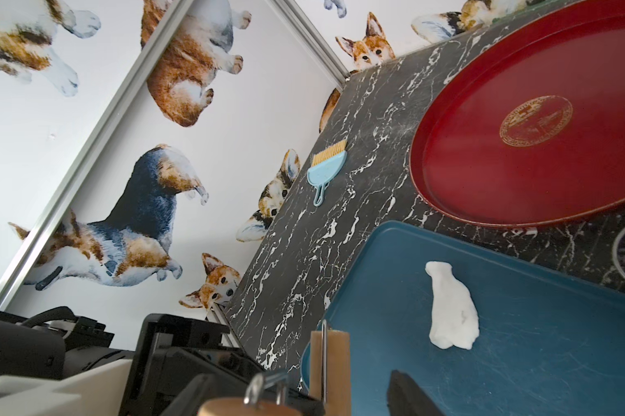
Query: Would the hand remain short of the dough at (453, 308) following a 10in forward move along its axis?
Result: Nope.
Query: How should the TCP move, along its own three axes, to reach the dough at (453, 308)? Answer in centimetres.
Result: In the end effector's own frame, reaching the dough at (453, 308) takes a move of 16.5cm to the right, 12.1cm down and 17.6cm forward.
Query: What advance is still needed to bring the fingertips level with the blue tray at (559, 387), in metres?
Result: About 0.090m, forward only.
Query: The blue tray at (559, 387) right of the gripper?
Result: Yep.
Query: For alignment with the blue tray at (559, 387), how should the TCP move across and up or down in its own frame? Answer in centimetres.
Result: It's 21.4cm to the right and 12.4cm down in the gripper's frame.
